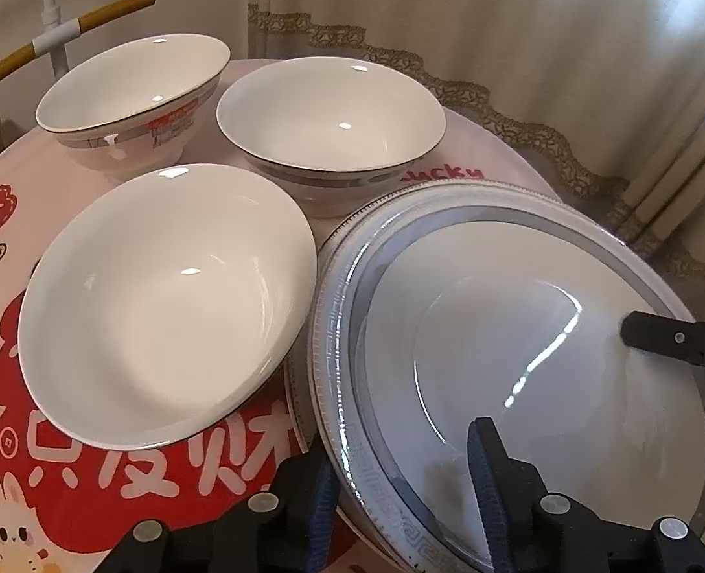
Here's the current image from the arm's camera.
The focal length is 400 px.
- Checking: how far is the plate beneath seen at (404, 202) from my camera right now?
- 161 millimeters.
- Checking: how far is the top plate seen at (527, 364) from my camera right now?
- 155 millimeters.
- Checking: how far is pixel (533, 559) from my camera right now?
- 59 millimeters.
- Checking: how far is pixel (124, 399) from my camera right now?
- 152 millimeters.
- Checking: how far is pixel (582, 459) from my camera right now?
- 132 millimeters.
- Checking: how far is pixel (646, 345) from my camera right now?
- 149 millimeters.
